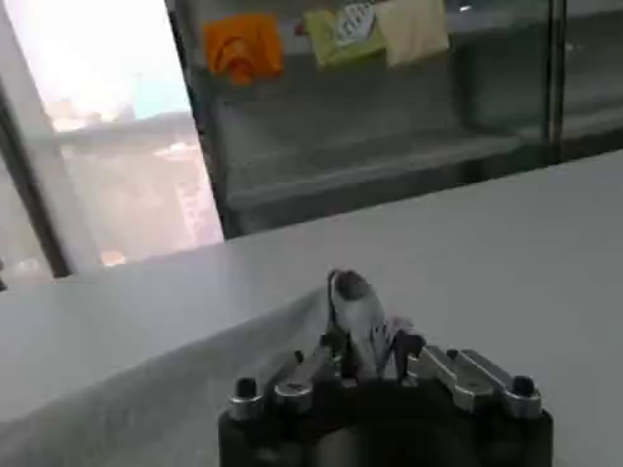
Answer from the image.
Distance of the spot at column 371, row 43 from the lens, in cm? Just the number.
108.3
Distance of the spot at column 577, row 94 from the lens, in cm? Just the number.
165.7
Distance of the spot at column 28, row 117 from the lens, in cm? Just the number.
156.5
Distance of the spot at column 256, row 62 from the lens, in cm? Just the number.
104.4
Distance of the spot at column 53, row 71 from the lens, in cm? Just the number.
153.4
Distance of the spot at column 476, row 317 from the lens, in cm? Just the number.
33.4
